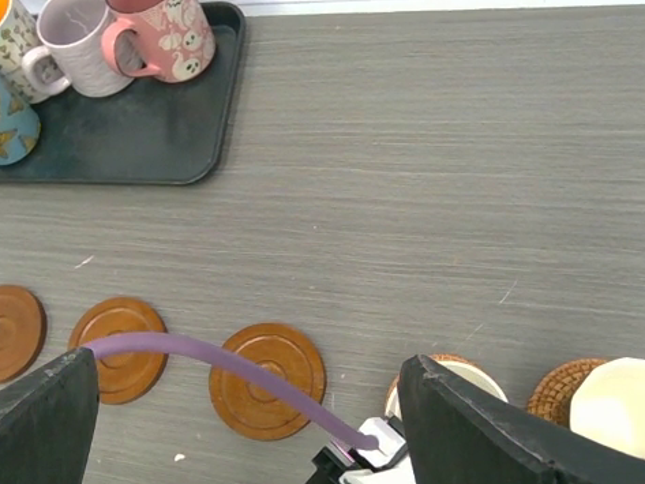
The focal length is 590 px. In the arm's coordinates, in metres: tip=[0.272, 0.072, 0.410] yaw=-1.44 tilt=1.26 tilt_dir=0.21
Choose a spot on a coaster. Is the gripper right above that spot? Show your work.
Coaster: pixel (272, 344)
Going straight down, the gripper lands at: (339, 454)
Error right in the image ≈ -0.078 m
Error up in the image ≈ 0.122 m
Image right, in the arm's axes = (cos(yaw), sin(yaw)) = (cos(-1.44), sin(-1.44)) = (0.130, -0.991)
Image up, in the arm's axes = (-sin(yaw), cos(yaw)) = (0.991, 0.130)
Move = error right × image right + error up × image up = -0.078 × (0.130, -0.991) + 0.122 × (0.991, 0.130) = (0.111, 0.093) m
Target = tip + move = (0.272, 0.072) + (0.111, 0.093) = (0.383, 0.165) m
Distance to move = √(0.111² + 0.093²) = 0.145 m
Lined up (within 0.02 m)? 0.145 ≥ 0.02, so no
